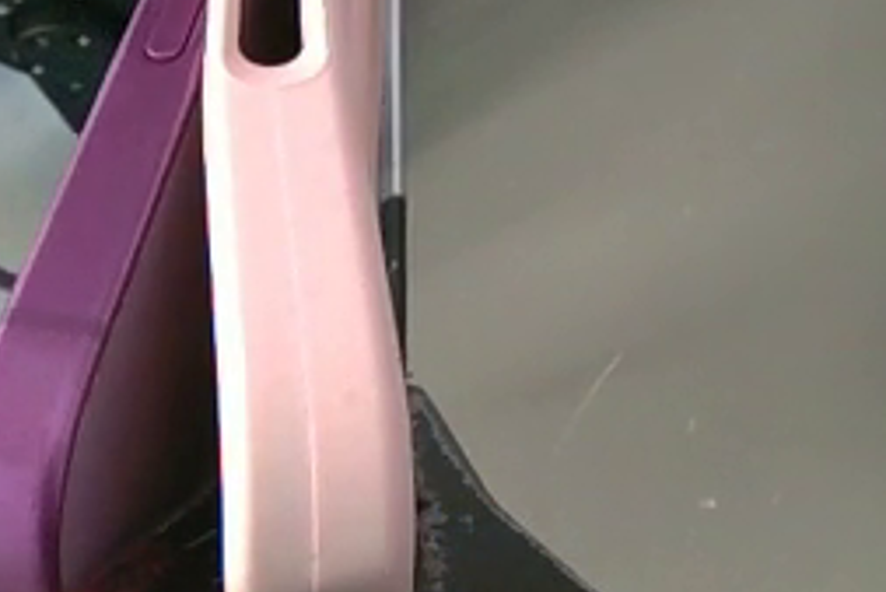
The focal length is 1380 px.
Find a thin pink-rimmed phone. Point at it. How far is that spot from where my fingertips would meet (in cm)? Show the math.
Where the fingertips would meet: at (350, 415), depth ≈ 14.9 cm
Thin pink-rimmed phone: at (320, 488), depth ≈ 8.3 cm
Forward = object depth - fingertip depth = 8.3 - 14.9 = -6.6 cm
Right of the fingertips ≈ 0.0 cm
Down from the fingertips ≈ -0.4 cm
Distance = √(forward² + right² + down²) = √((-6.6)² + 0.0² + (-0.4)²) = 6.6 cm
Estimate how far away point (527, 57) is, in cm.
44.4
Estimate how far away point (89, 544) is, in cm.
9.0
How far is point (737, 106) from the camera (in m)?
0.37
